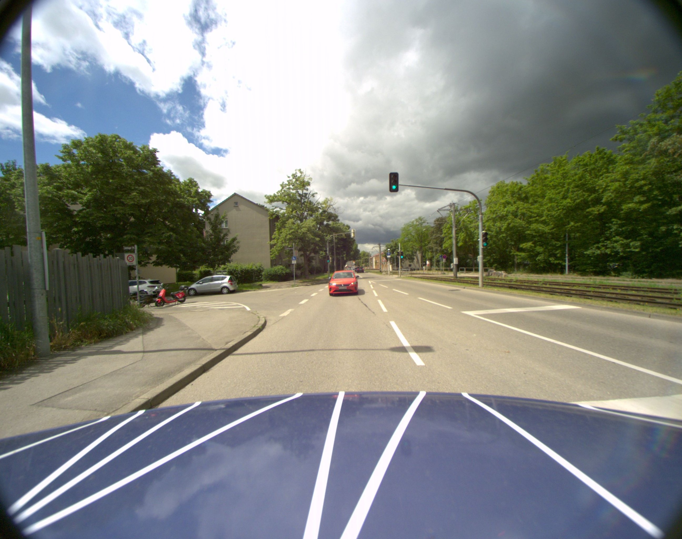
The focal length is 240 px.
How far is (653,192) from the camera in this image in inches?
636

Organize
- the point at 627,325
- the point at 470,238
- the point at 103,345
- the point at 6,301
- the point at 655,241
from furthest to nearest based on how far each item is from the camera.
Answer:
the point at 470,238 → the point at 655,241 → the point at 627,325 → the point at 103,345 → the point at 6,301

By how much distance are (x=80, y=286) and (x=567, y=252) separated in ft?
113

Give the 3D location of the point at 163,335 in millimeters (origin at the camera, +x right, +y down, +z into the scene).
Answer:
(-4523, 1608, 6039)

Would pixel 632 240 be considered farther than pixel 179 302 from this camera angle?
Yes

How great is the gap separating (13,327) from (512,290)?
58.5 feet

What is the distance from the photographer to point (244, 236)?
108 feet

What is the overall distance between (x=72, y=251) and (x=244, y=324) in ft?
88.4

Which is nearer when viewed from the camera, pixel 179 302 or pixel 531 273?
pixel 179 302

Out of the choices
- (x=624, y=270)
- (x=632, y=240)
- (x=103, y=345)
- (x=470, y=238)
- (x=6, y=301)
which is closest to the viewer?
(x=6, y=301)

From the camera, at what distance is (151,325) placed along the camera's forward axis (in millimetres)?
7450

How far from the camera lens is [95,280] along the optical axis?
18.6 feet

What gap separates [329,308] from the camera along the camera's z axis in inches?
405

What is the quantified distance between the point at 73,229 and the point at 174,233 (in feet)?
23.2

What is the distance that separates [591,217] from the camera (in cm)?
2156

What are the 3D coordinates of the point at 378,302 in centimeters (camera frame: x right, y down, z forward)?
(177, 147, 1180)

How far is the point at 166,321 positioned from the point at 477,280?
24.1m

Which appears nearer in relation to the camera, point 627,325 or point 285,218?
point 627,325

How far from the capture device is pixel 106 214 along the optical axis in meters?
21.3

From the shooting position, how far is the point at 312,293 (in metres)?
17.0

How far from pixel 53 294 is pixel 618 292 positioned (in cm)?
2013

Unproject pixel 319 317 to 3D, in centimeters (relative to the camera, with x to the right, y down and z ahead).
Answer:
(-81, 162, 849)

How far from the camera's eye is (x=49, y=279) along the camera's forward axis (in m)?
4.55
